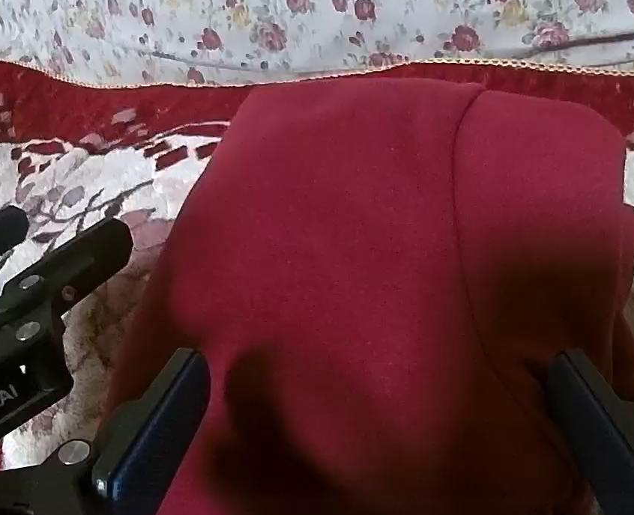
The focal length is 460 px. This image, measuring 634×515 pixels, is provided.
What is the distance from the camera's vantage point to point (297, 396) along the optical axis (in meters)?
0.13

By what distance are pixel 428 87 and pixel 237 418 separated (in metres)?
0.15

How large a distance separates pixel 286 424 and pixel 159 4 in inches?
19.03

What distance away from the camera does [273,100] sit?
0.23 meters

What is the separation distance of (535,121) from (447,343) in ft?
0.32

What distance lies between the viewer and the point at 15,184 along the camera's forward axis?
46.3 centimetres

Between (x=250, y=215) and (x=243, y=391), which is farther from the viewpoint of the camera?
(x=250, y=215)

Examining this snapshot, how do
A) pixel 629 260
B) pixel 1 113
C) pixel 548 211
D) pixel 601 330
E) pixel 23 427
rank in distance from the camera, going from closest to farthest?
pixel 601 330, pixel 548 211, pixel 629 260, pixel 23 427, pixel 1 113

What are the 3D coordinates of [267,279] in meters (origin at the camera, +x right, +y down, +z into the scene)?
(-0.017, 0.008, 0.157)

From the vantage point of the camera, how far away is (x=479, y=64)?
34.7 centimetres

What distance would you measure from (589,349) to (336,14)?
1.196 ft

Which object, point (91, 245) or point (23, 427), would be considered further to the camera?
point (23, 427)

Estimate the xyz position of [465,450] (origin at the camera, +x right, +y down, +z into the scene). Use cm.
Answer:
(3.6, 5.0, 10.6)

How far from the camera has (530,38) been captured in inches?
12.61

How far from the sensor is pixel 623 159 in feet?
0.47

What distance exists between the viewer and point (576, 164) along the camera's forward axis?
145 mm

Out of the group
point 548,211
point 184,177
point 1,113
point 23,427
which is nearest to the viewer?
point 548,211

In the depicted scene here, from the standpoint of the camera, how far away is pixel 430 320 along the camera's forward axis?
130 millimetres

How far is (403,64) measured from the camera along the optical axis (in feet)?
1.21

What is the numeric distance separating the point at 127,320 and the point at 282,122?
0.14 meters

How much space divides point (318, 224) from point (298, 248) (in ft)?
0.04

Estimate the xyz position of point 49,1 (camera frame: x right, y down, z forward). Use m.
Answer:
(-0.400, -0.354, 0.508)

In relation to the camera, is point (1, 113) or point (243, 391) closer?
point (243, 391)
